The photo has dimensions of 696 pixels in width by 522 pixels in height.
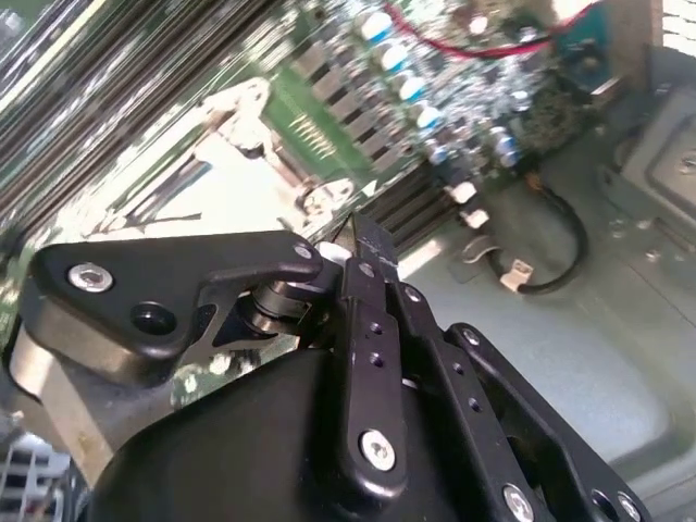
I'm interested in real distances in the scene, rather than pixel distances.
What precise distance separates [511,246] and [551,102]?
6.6 cm

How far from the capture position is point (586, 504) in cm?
7.6

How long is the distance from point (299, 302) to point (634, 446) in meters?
0.128

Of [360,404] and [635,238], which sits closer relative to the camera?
[360,404]

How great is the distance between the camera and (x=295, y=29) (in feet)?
0.452

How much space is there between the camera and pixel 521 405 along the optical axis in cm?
9.9

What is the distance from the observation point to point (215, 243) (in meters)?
0.094

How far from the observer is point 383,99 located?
0.163m

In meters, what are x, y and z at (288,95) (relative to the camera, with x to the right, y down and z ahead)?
(-0.021, -0.058, 0.151)

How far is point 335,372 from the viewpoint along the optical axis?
0.080m

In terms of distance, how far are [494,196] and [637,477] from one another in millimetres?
132

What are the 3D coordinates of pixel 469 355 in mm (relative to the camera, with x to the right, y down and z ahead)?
(31, 24, 110)

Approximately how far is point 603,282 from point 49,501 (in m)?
0.322

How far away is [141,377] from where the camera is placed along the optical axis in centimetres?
6.5

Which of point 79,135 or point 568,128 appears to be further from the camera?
point 568,128

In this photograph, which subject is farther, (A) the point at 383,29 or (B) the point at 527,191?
(B) the point at 527,191

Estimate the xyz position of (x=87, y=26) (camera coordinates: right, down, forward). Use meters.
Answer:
(-0.072, -0.065, 0.118)

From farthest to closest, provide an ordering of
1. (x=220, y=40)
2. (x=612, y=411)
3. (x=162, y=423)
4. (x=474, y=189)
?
(x=474, y=189)
(x=612, y=411)
(x=220, y=40)
(x=162, y=423)

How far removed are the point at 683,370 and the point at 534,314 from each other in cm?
5.4

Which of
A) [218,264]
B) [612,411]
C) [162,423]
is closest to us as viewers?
[162,423]

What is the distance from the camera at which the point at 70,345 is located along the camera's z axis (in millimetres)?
64

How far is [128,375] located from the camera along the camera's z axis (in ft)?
0.211

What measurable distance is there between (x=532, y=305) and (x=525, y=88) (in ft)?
0.303
